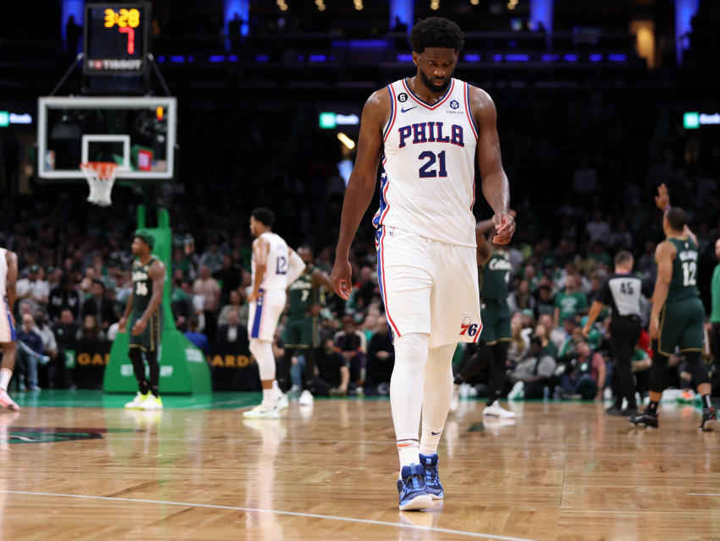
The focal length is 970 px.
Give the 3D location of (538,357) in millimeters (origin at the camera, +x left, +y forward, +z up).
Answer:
(-2828, 15389, -1368)

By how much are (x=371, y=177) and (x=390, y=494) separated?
5.19ft

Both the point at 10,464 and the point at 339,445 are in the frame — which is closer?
the point at 10,464

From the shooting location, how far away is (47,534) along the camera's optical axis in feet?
11.7

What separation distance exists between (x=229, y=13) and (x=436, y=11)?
6.62 metres

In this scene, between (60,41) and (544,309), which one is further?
(60,41)

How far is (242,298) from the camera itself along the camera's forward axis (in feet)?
58.1

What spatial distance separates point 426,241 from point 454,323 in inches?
16.8

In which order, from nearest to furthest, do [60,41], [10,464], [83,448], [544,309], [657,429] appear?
[10,464], [83,448], [657,429], [544,309], [60,41]

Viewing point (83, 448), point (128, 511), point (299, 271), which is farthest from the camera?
point (299, 271)

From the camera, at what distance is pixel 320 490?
191 inches

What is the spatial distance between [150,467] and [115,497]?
1282 mm

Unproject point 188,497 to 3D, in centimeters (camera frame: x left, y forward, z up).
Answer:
(80, 454, -106)

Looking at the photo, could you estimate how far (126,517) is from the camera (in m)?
3.96

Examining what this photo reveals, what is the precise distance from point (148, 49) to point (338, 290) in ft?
34.6

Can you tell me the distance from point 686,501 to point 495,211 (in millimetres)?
1654

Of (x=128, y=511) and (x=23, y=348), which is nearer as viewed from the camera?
(x=128, y=511)

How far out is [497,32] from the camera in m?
26.8

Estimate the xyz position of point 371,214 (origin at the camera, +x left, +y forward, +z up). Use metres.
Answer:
(-0.31, 25.32, 1.46)

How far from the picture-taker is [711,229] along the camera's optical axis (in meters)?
20.4

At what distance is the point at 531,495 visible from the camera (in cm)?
475

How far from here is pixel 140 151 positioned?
47.2 feet

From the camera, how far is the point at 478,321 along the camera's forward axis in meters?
4.82
